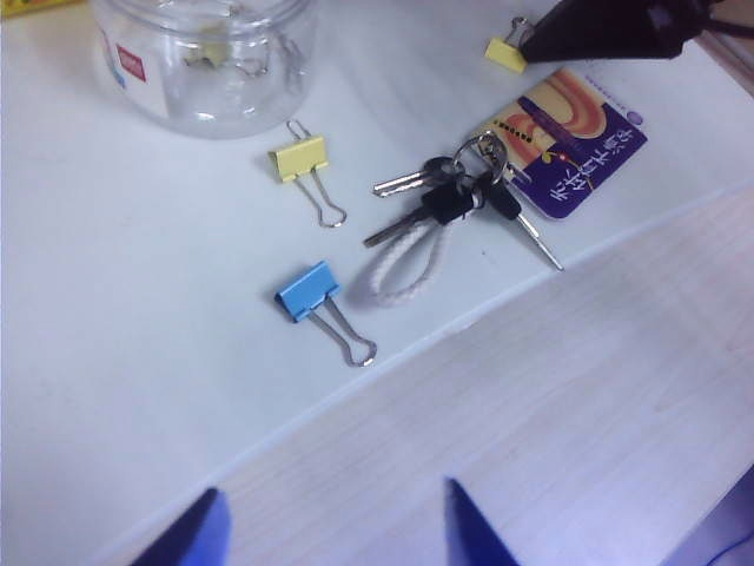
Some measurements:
**Question:** Robot, how far forward along the gripper's pointing direction is the blue clip at [312, 289] from your fingertips?
**Answer:** 0.136 metres

**Question:** Would lining up on the blue clip at [312, 289] mean heading right? Write 1 for yes and 0 for no.
**Answer:** 0

